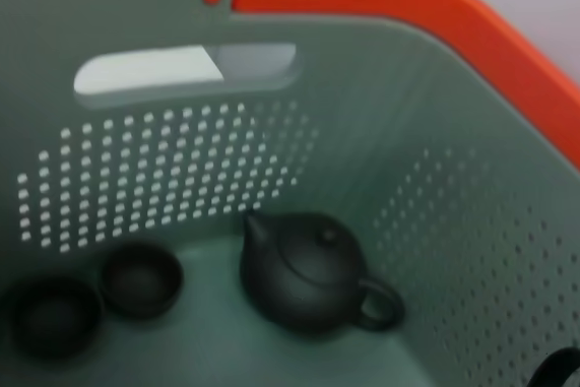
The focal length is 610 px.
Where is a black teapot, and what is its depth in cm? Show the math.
Location: (306, 278)
Edges: (320, 332), (325, 215)
Span in pixels = sqrt((325 - 320)^2 + (332 - 215)^2) = 117 px
Real span ≈ 7.1 cm
Distance from the camera = focal length * real span / span in pixels = 610 * 7.1 / 117 = 37.0 cm
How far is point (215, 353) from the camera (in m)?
0.36
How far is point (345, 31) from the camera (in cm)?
31.7
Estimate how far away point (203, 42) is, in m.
0.29
